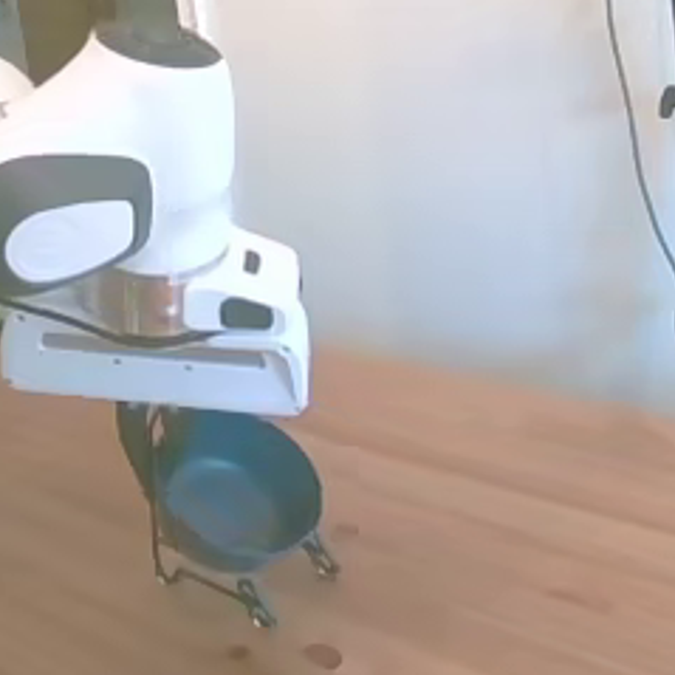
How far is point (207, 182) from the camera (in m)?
0.62
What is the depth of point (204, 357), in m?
0.70
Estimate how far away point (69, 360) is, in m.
0.70
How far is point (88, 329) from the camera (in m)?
0.69
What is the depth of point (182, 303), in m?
0.65
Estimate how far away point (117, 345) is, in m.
0.70
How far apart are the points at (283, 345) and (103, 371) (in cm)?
12.0
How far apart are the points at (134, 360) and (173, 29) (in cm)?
21.5
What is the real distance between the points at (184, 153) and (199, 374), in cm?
17.1
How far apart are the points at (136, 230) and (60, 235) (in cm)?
4.4
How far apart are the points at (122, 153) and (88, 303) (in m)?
0.14
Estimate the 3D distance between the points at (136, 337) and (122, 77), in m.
0.18
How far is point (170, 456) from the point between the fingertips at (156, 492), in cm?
5.0
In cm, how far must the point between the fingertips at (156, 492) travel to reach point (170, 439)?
6.5
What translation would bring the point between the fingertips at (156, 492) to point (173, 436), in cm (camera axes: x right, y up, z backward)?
1.6, 5.0, 4.3
